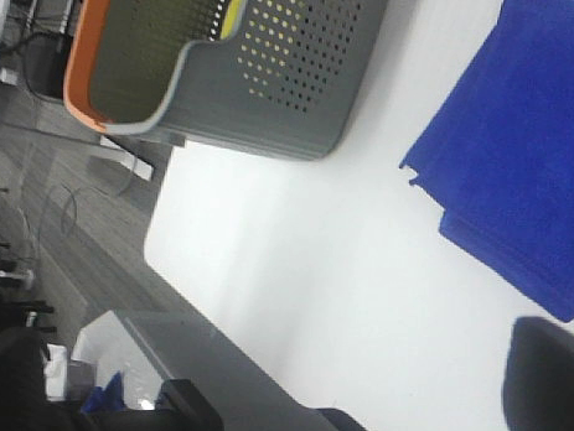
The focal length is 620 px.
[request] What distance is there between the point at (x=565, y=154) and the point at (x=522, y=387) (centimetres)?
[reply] About 33.2 centimetres, straight-line.
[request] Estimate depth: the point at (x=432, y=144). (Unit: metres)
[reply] Its depth is about 0.492 metres.
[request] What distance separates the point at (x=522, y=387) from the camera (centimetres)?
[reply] 11.5 centimetres from the camera.
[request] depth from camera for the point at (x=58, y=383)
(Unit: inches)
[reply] Roughly 52.3 inches from the viewpoint.
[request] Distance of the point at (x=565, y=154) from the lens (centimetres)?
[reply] 40.9 centimetres, roughly.
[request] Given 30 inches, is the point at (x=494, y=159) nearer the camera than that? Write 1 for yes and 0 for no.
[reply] 1
